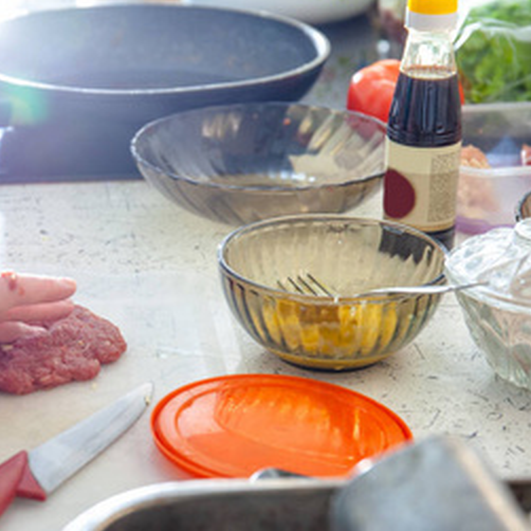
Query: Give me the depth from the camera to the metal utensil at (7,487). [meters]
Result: 0.854 m
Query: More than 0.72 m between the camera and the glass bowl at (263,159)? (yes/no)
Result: yes
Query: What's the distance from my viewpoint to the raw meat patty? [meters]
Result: 0.968 m
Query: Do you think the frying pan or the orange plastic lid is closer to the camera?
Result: the orange plastic lid
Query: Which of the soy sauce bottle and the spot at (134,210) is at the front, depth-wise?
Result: the soy sauce bottle
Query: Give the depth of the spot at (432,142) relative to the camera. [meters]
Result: 1.019 m
